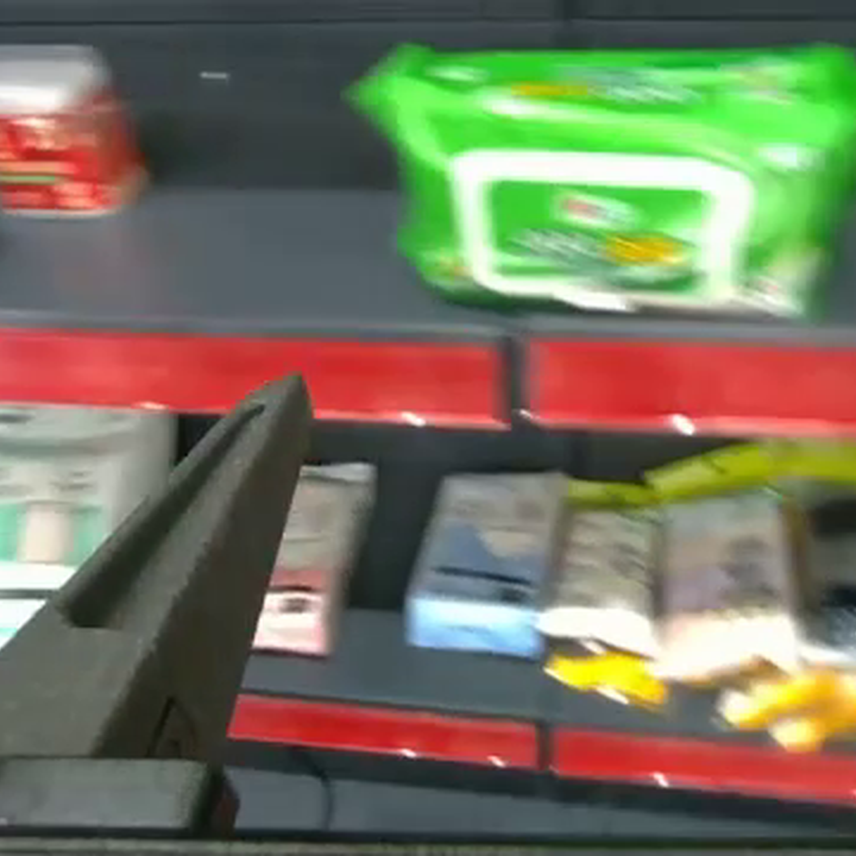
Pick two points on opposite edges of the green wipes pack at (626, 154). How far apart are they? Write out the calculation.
Real size ≈ 11.2 cm
Edge pixels: (626, 51), (626, 310)
Apparent size = 310 - 51 = 259 px
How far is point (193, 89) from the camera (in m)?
0.62
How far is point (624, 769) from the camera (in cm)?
66.6
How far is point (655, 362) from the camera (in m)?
0.36
